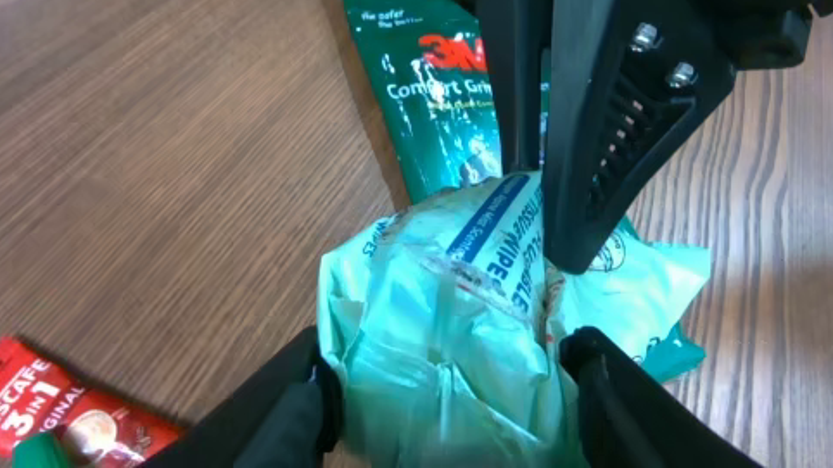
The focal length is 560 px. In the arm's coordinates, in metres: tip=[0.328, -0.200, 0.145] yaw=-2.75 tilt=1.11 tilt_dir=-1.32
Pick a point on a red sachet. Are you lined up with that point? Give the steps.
Red sachet: pixel (18, 399)
Spot straight below the gripper: (449, 356)
Error right in the picture ~ -0.115 m
Error up in the picture ~ 0.015 m (measured in the arm's xy plane; from this camera angle, the point appears below the landing spot)
Picture right, in the arm's axes = (cos(yaw), sin(yaw)) = (cos(-2.75), sin(-2.75)) = (-0.924, -0.382)
Picture up, in the arm's axes = (-sin(yaw), cos(yaw)) = (0.382, -0.924)
Move = error right * picture right + error up * picture up = -0.115 * (-0.924, -0.382) + 0.015 * (0.382, -0.924) = (0.112, 0.030) m
Goal = tip + move = (0.328, -0.200) + (0.112, 0.030) = (0.440, -0.170) m
Length of the move = sqrt(0.112**2 + 0.030**2) = 0.116 m
Lined up (within 0.02 m)? 0.116 >= 0.02, so no
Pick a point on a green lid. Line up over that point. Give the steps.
Green lid: pixel (42, 444)
Spot straight below the gripper: (449, 356)
Error right in the picture ~ -0.098 m
Error up in the picture ~ 0.001 m
Picture right, in the arm's axes = (cos(yaw), sin(yaw)) = (cos(-2.75), sin(-2.75)) = (-0.924, -0.382)
Picture up, in the arm's axes = (-sin(yaw), cos(yaw)) = (0.382, -0.924)
Move = error right * picture right + error up * picture up = -0.098 * (-0.924, -0.382) + 0.001 * (0.382, -0.924) = (0.091, 0.037) m
Goal = tip + move = (0.328, -0.200) + (0.091, 0.037) = (0.419, -0.163) m
Length of the move = sqrt(0.091**2 + 0.037**2) = 0.098 m
Lined up to begin with (within 0.02 m)? 0.098 >= 0.02, so no
